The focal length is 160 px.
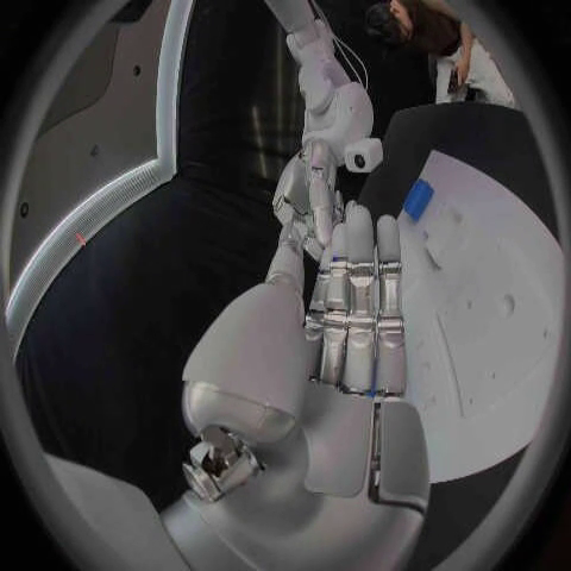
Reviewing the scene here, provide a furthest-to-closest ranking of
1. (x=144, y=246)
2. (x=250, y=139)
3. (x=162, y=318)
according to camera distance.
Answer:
(x=250, y=139) → (x=144, y=246) → (x=162, y=318)

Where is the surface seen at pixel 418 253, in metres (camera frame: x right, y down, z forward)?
(0.229, -0.042, 0.221)

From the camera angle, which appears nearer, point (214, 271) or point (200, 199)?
point (214, 271)

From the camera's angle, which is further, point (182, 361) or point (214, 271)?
point (214, 271)

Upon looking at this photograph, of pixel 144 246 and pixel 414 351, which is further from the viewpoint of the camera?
pixel 144 246

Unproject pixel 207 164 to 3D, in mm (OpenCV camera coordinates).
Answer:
(-811, -998, 1392)

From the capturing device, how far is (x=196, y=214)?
121.3 cm

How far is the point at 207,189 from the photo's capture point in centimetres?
148.6

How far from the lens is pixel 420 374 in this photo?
15.4 centimetres

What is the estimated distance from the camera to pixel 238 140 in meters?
1.177

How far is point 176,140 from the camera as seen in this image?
127.7 cm

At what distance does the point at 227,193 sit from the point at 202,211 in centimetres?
37.0

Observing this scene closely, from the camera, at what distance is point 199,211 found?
1251mm

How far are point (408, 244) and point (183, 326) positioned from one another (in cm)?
89.3

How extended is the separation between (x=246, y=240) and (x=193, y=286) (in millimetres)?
487

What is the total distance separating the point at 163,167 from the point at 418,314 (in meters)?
2.208

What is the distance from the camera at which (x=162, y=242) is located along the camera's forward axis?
0.952 meters

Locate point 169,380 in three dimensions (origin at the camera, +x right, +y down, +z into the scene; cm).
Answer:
(-49.7, 32.7, 53.9)

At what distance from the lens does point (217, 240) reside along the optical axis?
1.097m

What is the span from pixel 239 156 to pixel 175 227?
75.8 cm

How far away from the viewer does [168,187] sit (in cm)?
138.4

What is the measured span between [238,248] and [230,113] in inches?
38.41

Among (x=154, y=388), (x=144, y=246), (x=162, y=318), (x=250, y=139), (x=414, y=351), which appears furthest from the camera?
(x=250, y=139)
